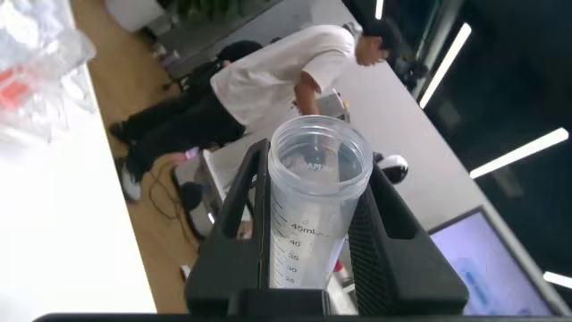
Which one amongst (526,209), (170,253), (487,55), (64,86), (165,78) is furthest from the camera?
(526,209)

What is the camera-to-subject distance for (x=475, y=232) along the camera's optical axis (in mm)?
2569

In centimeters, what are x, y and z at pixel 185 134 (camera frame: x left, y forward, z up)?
(49.8, 146.8, 15.0)

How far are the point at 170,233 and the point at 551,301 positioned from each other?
306.4 centimetres

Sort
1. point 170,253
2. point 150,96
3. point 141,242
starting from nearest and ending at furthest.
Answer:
point 141,242
point 170,253
point 150,96

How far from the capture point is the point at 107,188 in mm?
392

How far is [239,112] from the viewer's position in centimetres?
144.1

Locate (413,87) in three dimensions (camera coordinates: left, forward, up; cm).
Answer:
(-209.9, 467.6, 124.6)

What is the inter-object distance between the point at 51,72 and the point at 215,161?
1833 millimetres

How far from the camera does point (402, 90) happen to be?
10.573ft

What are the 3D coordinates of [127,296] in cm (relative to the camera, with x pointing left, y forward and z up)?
(17.9, 33.0, -15.2)

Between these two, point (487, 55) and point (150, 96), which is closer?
point (150, 96)

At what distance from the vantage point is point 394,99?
3.216m

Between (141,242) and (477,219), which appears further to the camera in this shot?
(477,219)

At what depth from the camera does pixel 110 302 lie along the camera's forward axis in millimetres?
308

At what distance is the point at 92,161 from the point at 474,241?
299.5cm

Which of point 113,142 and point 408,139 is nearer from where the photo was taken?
point 113,142

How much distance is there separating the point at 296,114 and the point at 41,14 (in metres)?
1.693

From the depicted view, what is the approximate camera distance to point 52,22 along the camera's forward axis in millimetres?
362

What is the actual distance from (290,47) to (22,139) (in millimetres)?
1208

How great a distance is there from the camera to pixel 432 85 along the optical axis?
4489 millimetres

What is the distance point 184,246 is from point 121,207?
4.907 ft

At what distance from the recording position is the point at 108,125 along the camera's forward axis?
1.693 meters
